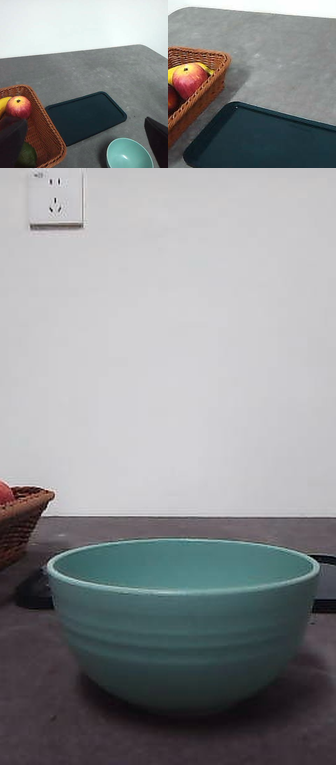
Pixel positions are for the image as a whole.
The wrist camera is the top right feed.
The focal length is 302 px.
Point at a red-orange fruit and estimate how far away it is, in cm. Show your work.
Position in the image: (189, 80)
Edges: (176, 89), (200, 66)
Size in the image = √((200 - 176)² + (89 - 66)²) = 33 px
Actual size ≈ 6.5 cm
Depth = focal length · actual size / size in the image = 302 · 6.5 / 33 = 59.5 cm
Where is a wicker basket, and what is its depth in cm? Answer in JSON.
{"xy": [194, 105], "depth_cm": 56.4}
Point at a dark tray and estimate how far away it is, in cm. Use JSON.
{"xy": [271, 155], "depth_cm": 49.3}
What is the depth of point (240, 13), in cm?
90.2
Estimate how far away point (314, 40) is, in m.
0.72
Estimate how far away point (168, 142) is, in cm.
53.5
